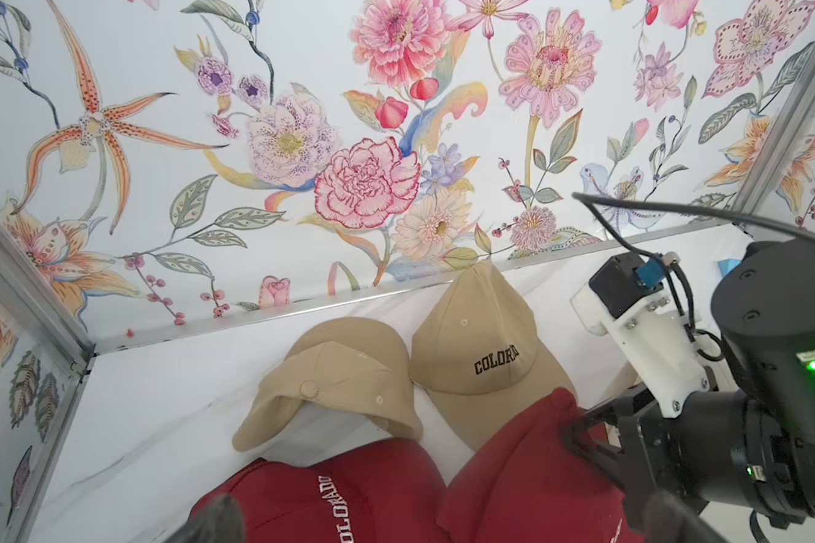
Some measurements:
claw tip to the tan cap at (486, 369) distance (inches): 16
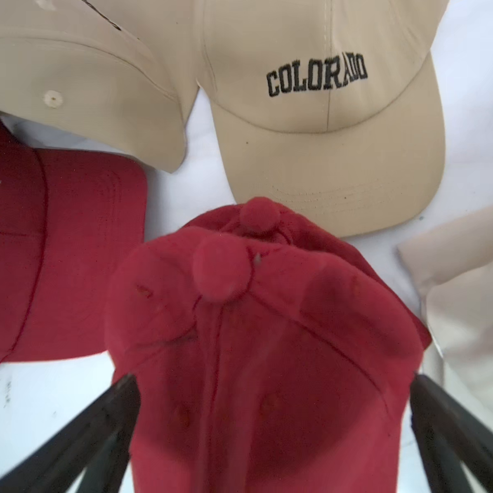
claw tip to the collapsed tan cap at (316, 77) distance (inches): 6
